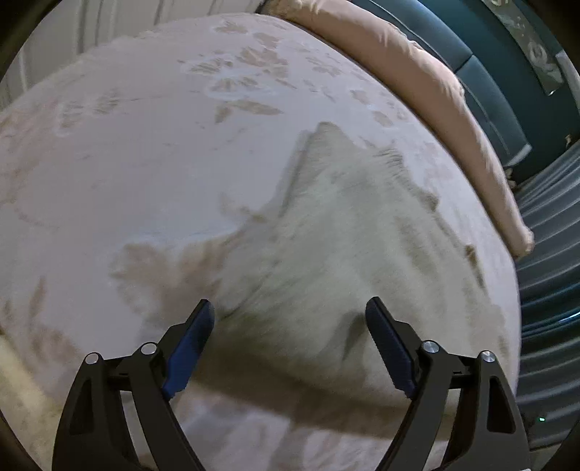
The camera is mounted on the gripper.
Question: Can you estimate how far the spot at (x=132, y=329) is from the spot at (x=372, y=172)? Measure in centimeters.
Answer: 24.6 centimeters

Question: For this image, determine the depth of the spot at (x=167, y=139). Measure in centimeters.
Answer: 11.7 centimeters

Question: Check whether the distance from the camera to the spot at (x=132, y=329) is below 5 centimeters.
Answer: No

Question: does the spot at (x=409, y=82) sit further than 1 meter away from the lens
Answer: No

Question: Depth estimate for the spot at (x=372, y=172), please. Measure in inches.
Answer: 8.8 inches

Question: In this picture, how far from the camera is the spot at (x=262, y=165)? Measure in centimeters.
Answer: 14.8 centimeters

